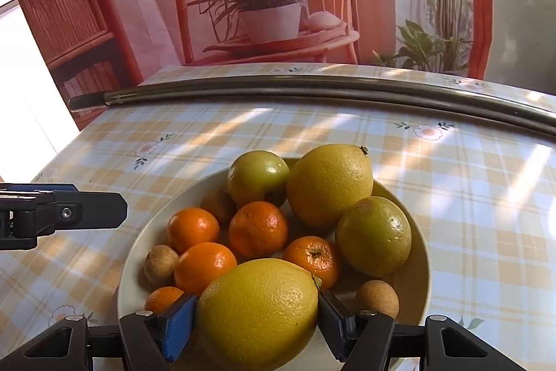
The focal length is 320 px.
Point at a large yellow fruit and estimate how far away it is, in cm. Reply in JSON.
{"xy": [255, 317], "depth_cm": 11.0}
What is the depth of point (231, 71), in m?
0.497
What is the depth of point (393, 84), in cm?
31.5
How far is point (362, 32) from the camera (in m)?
0.665
